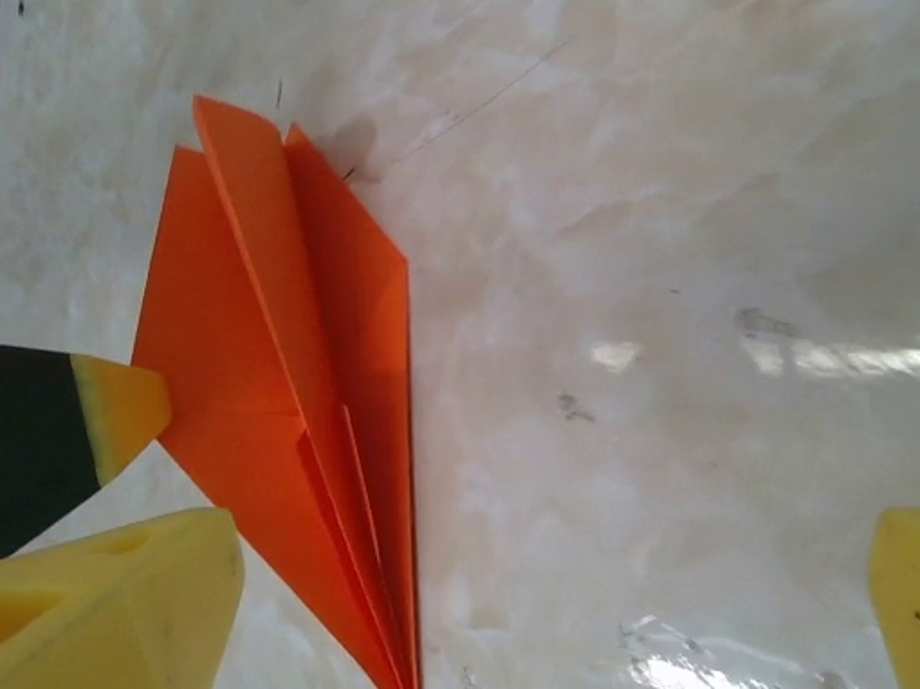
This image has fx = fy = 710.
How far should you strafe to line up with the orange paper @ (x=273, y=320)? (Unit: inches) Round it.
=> 3 inches to the left
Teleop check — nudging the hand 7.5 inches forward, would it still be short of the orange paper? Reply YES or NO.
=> NO
